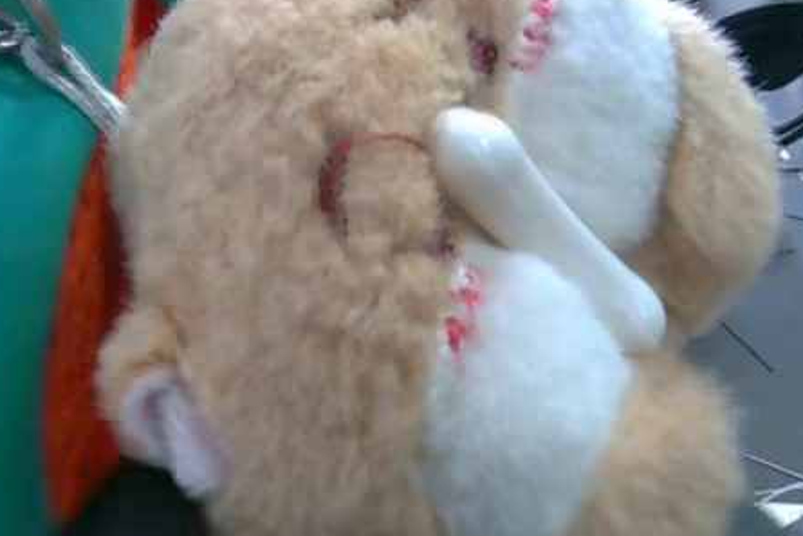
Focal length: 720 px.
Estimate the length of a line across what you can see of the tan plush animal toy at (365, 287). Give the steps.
Actual size: about 6.1 cm
Edge pixels: (127, 251), (689, 337)
Apparent size = sqrt((689 - 127)^2 + (337 - 251)^2) = 569 px
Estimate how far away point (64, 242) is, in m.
0.08
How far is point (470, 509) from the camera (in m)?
0.06
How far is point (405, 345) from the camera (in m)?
0.06
